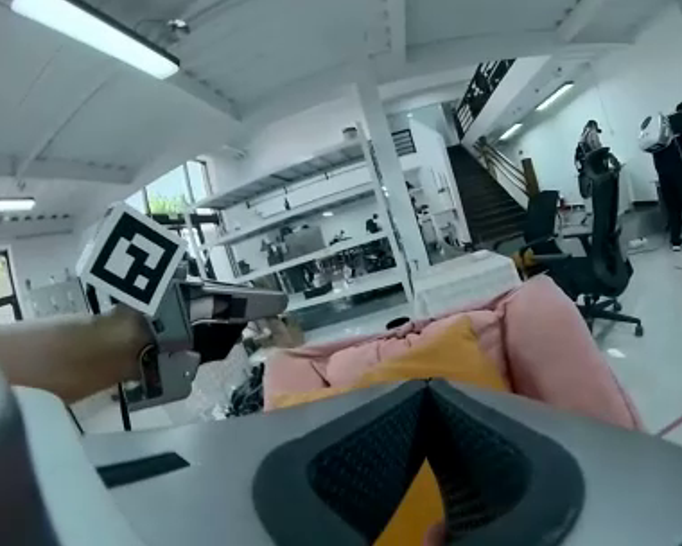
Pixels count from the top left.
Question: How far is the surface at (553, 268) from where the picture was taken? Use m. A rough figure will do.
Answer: 1.4

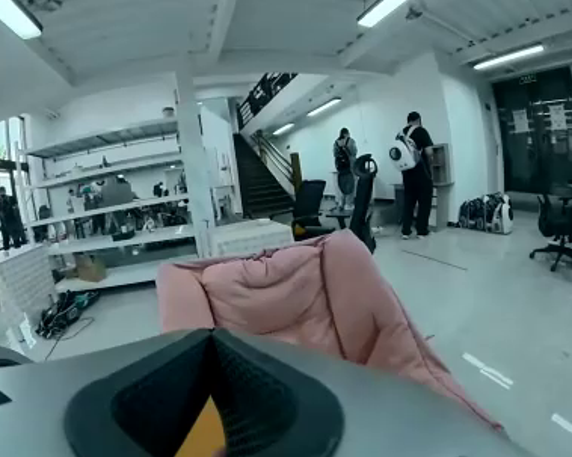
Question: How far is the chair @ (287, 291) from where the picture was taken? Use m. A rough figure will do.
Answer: 0.7

